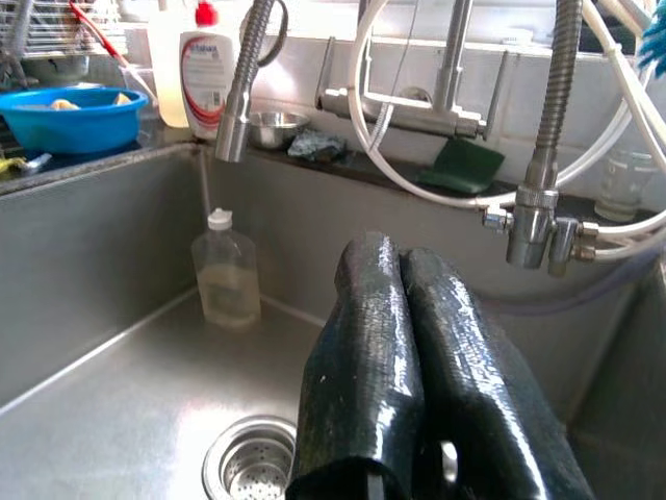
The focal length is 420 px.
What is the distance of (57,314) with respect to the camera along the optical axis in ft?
1.47

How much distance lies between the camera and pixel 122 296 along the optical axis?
514 millimetres

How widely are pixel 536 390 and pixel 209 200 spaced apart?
0.57 metres

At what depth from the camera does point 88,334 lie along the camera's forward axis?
0.49m

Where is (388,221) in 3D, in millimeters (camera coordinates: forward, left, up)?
(450, -58, 25)

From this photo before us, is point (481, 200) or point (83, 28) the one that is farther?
point (83, 28)

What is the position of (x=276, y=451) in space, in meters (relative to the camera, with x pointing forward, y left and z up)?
(0.421, 0.059, -0.209)

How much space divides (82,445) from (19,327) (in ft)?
0.44

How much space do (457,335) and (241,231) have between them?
0.54 metres

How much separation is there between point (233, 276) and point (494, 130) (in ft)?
1.12

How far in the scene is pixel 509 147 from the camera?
409 millimetres

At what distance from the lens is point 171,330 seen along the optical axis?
21.69 inches

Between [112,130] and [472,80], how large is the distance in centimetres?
39.2

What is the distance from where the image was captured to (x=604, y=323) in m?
0.37

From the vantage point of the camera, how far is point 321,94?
45.8 cm

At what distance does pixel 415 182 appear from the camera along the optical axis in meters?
0.41

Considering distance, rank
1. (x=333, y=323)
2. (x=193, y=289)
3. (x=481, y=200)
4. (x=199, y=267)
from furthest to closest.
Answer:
(x=193, y=289), (x=199, y=267), (x=481, y=200), (x=333, y=323)

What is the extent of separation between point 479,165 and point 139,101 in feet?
1.28

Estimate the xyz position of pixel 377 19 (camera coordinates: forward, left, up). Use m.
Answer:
(0.428, -0.044, 0.232)

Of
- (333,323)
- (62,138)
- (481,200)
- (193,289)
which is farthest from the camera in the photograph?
(193,289)

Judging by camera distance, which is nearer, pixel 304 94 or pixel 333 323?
pixel 333 323

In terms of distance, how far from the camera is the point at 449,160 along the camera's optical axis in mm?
431

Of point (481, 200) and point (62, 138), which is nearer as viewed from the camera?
point (481, 200)
